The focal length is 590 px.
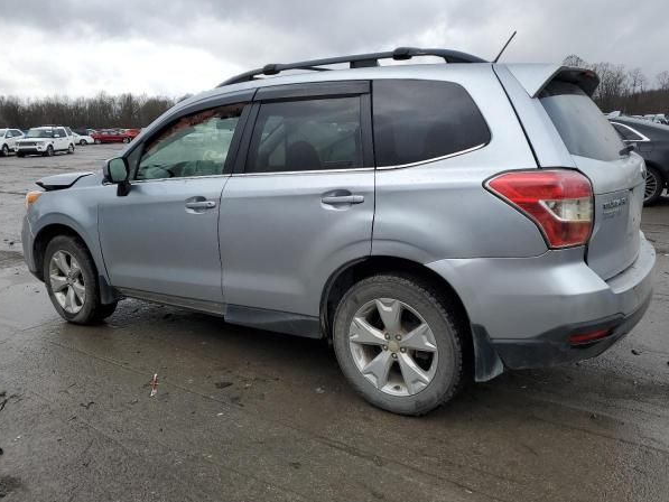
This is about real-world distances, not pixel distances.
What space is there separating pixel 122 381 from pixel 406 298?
6.55 feet

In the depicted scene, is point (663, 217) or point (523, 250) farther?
point (663, 217)

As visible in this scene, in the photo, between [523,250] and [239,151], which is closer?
[523,250]

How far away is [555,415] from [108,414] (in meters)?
2.53

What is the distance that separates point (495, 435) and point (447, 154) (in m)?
1.49

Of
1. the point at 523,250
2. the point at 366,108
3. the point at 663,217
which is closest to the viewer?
the point at 523,250

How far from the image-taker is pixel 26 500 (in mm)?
2611

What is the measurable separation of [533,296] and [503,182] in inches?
22.0

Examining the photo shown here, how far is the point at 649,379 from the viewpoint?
3690 millimetres

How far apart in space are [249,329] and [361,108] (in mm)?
2208

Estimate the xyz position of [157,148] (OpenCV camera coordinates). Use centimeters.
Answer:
(-130, -75, 429)

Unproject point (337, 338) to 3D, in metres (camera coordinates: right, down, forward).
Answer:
(0.02, 0.51, 3.41)

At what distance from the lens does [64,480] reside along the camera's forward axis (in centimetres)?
275

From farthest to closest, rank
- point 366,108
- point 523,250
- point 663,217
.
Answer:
point 663,217 > point 366,108 > point 523,250

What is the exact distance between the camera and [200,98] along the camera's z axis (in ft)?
13.5

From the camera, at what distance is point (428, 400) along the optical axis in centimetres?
316

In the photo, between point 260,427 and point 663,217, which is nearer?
point 260,427

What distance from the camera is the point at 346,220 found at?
3208mm

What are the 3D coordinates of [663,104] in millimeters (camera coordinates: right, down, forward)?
(42032, -18663, 75475)

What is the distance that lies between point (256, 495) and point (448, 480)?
0.88m

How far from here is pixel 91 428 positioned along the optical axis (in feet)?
10.6

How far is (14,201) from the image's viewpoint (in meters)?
14.3

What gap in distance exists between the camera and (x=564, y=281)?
9.05ft
